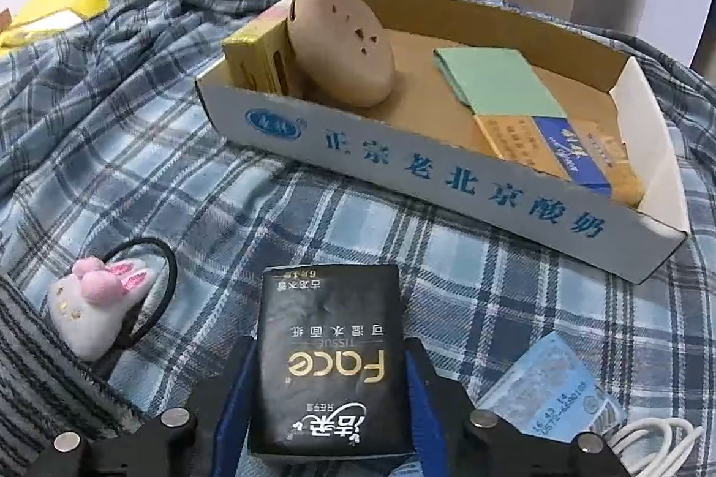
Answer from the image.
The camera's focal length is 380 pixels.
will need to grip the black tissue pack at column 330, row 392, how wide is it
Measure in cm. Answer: 4.4 cm
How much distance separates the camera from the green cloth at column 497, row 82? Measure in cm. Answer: 20.6 cm
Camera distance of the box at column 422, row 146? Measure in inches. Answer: 5.4 in
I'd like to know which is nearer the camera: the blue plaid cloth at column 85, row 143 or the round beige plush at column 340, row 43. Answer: the round beige plush
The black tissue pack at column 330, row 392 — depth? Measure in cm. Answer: 10.3 cm
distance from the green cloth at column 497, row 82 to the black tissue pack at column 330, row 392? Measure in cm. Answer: 21.1 cm
